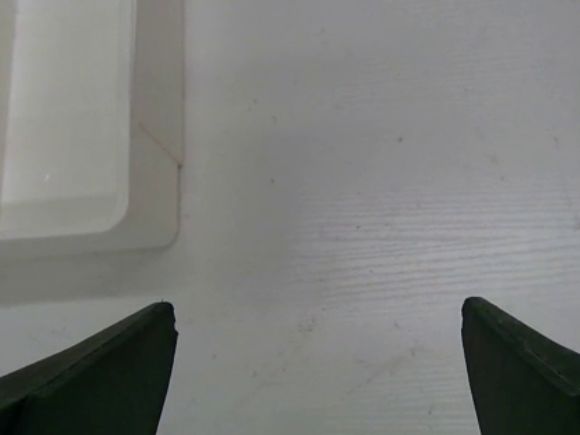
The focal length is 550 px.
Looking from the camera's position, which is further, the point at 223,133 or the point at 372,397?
the point at 223,133

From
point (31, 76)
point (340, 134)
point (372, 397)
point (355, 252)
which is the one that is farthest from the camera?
point (31, 76)

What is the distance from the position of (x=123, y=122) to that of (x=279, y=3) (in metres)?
0.170

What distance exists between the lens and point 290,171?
1.180ft

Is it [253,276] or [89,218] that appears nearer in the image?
[253,276]

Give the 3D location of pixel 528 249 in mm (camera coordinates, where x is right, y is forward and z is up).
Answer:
(146, 322, -19)

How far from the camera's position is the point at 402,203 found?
1.123 ft

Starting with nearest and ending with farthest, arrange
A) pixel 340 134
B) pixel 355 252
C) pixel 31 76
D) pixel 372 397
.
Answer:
pixel 372 397 < pixel 355 252 < pixel 340 134 < pixel 31 76

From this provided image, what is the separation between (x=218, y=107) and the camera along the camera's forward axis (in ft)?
1.247

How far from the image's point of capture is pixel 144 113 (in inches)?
12.12

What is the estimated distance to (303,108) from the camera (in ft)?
1.214

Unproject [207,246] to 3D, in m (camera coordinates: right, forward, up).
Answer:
(-0.052, 0.355, -0.019)

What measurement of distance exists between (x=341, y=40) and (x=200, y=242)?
0.167m

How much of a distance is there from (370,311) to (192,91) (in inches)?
7.61

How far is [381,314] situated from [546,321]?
0.321 feet

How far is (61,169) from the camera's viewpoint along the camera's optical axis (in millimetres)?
384

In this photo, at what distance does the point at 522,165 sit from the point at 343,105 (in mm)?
123

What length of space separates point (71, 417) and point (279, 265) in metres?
0.253

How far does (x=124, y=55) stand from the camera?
29.3 centimetres

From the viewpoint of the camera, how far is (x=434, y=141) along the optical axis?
350 millimetres

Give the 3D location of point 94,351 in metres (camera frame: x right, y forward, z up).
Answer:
(-0.038, 0.108, -0.026)

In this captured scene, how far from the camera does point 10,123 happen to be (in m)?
0.400

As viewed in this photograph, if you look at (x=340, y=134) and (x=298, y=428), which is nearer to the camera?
(x=298, y=428)
